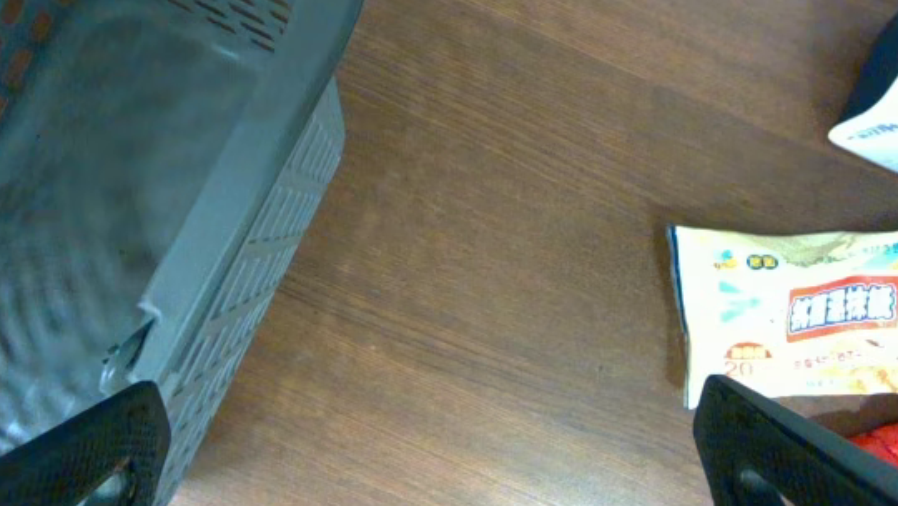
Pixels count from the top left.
how far ahead along the gripper direction is the grey perforated basket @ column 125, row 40
Answer:
Still 13.7 inches.
Camera frame question: should the TCP go up or down to point at the grey perforated basket?
Answer:
Head up to aim at the grey perforated basket.
distance left right from fingers to the yellow snack packet?
Answer:
11.1 inches right, approximately.
Does the grey perforated basket lie on the left-hand or right-hand side of the gripper?
Answer:
I'd say left.
